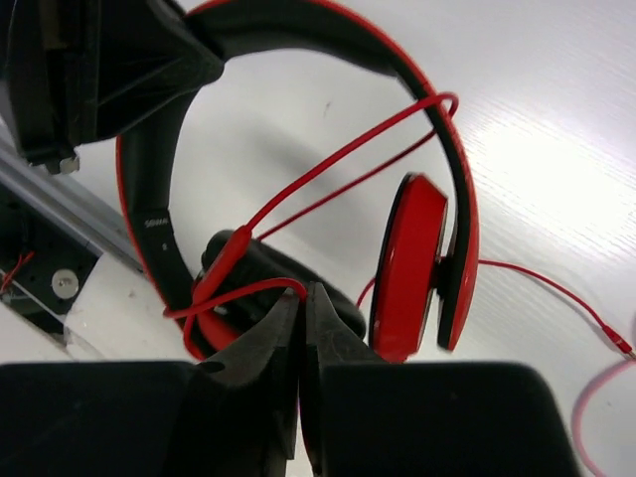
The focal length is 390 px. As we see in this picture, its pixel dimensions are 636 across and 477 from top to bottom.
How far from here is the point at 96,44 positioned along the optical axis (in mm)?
115

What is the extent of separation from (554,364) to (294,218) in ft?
0.779

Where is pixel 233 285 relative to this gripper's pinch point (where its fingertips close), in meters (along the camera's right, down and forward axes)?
(-0.037, 0.002, 0.042)

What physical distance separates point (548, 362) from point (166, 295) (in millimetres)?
284

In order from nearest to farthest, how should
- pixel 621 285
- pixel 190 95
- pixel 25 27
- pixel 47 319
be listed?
pixel 25 27
pixel 190 95
pixel 621 285
pixel 47 319

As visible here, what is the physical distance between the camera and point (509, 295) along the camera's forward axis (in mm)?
308

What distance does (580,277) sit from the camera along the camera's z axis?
0.297 m

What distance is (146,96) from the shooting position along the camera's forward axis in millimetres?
169

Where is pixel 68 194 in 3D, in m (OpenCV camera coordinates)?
(-0.251, -0.047, 0.387)

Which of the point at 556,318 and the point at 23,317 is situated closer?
the point at 556,318

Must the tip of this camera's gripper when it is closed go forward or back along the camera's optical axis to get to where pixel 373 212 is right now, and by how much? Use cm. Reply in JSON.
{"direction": "forward", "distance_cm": 17.8}

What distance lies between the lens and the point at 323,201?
0.335 m

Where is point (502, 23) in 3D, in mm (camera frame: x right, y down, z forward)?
(143, -171, 304)

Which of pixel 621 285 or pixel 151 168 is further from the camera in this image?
pixel 621 285

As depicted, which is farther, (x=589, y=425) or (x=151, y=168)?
(x=589, y=425)

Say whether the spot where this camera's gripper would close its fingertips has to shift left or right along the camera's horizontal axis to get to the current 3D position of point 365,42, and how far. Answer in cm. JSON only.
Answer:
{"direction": "right", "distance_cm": 2.3}

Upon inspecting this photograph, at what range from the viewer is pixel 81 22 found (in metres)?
0.106

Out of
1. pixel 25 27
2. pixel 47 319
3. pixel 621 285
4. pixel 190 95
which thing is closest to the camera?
pixel 25 27

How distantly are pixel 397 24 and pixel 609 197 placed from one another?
21.4 cm

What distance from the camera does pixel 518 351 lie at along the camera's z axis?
30.7 centimetres

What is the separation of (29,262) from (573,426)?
512 mm

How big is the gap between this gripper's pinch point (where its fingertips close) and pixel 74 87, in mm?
103

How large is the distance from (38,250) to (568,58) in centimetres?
50.2

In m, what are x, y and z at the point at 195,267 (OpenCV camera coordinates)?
(-0.115, 0.024, 0.362)

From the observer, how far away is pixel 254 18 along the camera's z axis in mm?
163

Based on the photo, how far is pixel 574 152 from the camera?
0.972ft

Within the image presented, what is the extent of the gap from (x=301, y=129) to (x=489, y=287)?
0.664 feet
